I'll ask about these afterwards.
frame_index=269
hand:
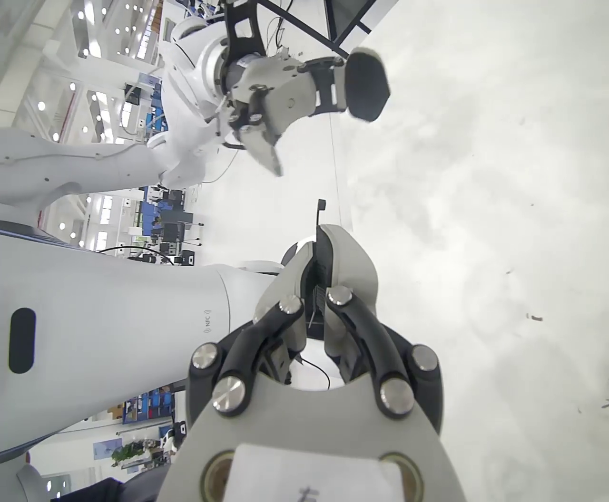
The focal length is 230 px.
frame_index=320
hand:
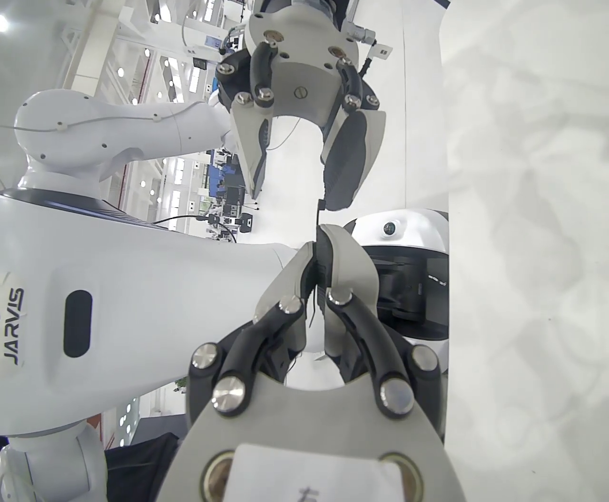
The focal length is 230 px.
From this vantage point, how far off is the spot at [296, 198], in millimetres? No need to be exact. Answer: roughly 2612 millimetres
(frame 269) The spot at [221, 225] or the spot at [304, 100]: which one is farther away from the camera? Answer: the spot at [221, 225]
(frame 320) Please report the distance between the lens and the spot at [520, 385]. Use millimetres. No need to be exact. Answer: roughly 200 millimetres
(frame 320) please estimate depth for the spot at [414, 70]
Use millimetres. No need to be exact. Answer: roughly 1264 millimetres
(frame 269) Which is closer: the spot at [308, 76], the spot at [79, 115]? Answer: the spot at [308, 76]
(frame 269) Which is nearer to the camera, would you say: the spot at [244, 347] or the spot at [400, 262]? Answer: the spot at [244, 347]
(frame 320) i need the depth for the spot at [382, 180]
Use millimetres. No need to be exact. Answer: roughly 1435 millimetres
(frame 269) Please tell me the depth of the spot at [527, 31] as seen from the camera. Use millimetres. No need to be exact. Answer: roughly 201 millimetres
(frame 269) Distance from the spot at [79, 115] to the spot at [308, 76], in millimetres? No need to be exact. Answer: roughly 5734 millimetres
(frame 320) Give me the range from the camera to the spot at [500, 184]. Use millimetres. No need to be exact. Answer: roughly 237 millimetres
